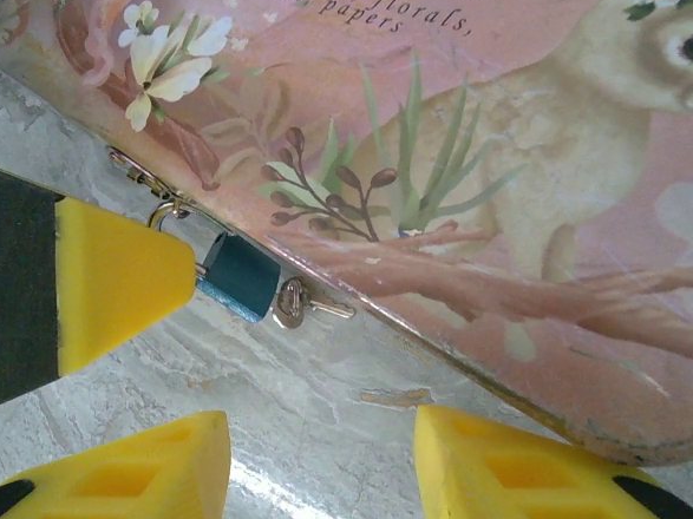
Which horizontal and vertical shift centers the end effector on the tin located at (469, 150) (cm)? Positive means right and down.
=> [2.4, -5.5]
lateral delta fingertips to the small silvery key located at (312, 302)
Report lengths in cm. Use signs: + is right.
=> -0.3
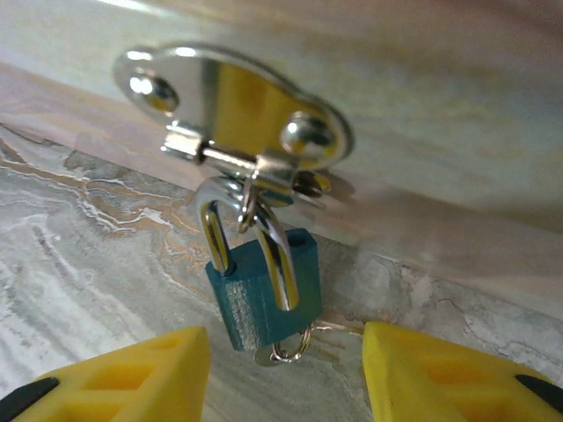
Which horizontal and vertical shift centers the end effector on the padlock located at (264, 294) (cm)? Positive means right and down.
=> [-0.6, -1.7]
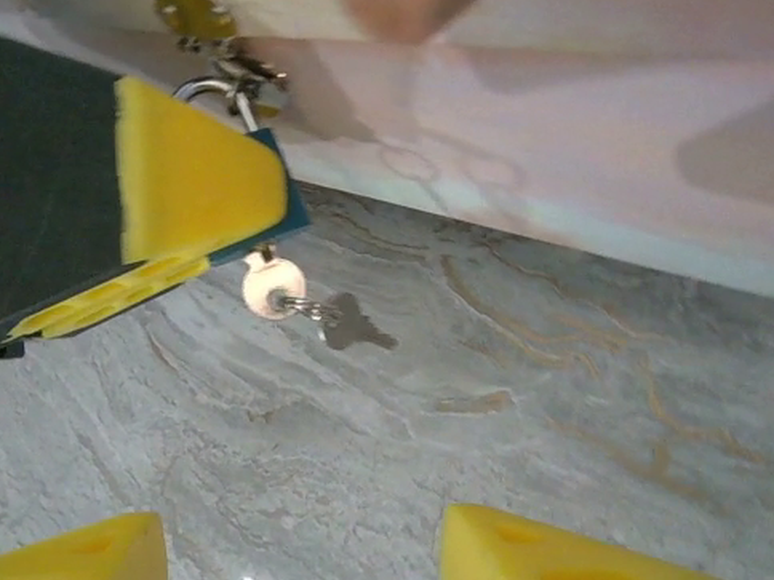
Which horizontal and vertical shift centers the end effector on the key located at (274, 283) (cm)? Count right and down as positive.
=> [-0.6, -1.6]
